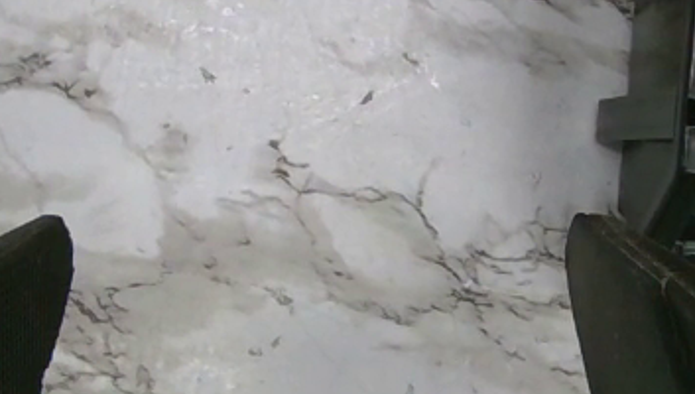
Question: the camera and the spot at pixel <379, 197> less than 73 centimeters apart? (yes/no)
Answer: Yes.

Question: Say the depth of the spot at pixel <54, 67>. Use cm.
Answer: 29.2 centimeters.

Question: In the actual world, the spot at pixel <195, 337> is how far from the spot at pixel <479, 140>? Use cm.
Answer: 11.9 centimeters.

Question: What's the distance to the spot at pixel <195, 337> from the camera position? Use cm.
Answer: 29.8 centimeters.

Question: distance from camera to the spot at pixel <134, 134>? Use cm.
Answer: 29.4 centimeters.

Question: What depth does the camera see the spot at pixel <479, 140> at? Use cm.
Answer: 29.4 centimeters.

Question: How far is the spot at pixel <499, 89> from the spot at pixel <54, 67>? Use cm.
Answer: 15.4 centimeters.

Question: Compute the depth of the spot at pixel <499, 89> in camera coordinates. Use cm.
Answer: 29.3 centimeters.

